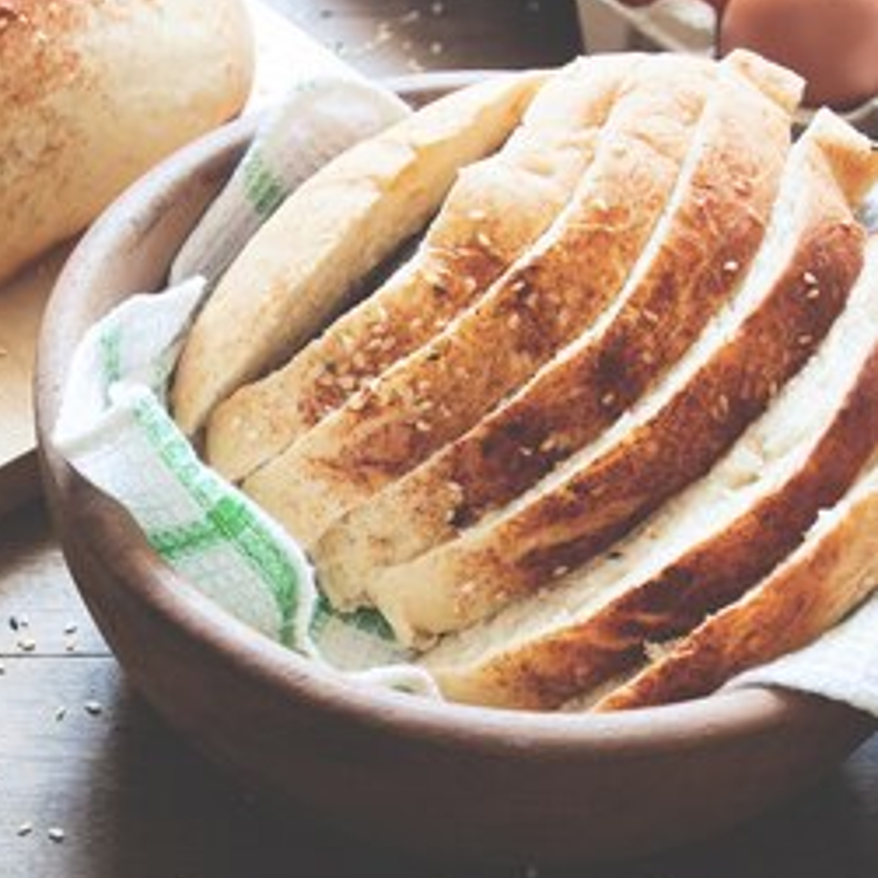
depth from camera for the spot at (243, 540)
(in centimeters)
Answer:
Roughly 82.4 centimeters
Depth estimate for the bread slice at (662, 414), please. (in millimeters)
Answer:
Roughly 831 millimeters
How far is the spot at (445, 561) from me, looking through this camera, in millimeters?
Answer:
Roughly 835 millimeters
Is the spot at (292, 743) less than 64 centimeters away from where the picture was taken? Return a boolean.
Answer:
False
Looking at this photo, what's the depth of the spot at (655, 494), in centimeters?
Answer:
Roughly 83.7 centimeters
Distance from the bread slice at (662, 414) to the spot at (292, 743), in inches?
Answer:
Roughly 4.6 inches
